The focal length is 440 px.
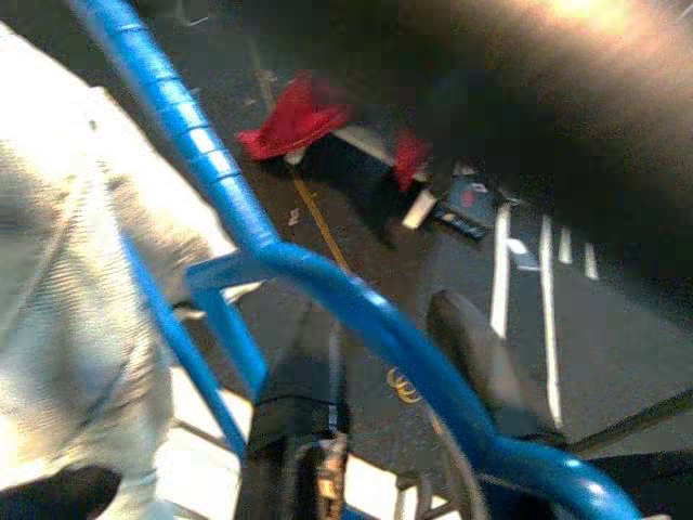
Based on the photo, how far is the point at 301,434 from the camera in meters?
0.066

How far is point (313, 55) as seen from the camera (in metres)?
0.061

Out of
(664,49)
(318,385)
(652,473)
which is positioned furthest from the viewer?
(652,473)

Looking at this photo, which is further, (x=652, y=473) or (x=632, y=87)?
(x=652, y=473)

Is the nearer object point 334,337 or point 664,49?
point 664,49

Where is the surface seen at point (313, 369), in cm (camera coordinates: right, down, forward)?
(-0.6, 2.0, 7.8)

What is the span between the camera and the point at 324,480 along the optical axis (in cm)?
6.4

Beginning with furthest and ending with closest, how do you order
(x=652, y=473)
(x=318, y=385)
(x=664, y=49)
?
(x=652, y=473)
(x=318, y=385)
(x=664, y=49)

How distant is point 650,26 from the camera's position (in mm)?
48

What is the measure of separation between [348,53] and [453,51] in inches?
0.56

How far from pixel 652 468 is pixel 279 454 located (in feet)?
1.564

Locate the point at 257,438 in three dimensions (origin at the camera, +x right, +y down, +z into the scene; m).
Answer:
(-0.014, 0.028, 0.067)

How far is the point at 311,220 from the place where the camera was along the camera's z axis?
4.142 feet

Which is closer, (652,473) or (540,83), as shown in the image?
(540,83)

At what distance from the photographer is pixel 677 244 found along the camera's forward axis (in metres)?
0.052

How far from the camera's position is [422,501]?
78.3 cm

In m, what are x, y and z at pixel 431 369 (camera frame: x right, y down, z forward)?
(0.012, 0.016, 0.062)

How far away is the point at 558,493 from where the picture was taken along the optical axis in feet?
0.180

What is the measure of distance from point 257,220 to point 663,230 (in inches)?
3.77

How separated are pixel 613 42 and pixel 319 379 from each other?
63 millimetres

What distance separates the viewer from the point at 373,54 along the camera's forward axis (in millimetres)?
57

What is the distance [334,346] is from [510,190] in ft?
0.142
